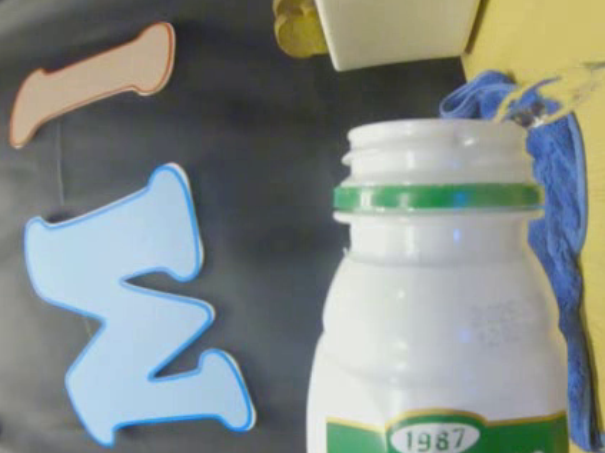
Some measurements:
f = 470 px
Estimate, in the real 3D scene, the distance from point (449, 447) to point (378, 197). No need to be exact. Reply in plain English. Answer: Just about 50 millimetres.
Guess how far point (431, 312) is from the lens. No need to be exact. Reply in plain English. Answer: It's 71 millimetres away.
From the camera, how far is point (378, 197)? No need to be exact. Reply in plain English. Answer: Around 79 millimetres.
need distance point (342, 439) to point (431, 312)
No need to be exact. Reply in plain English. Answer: roughly 32 millimetres
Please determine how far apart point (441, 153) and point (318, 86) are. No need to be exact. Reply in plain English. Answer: Roughly 519 millimetres in a straight line.
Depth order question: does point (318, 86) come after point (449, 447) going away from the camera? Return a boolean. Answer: True
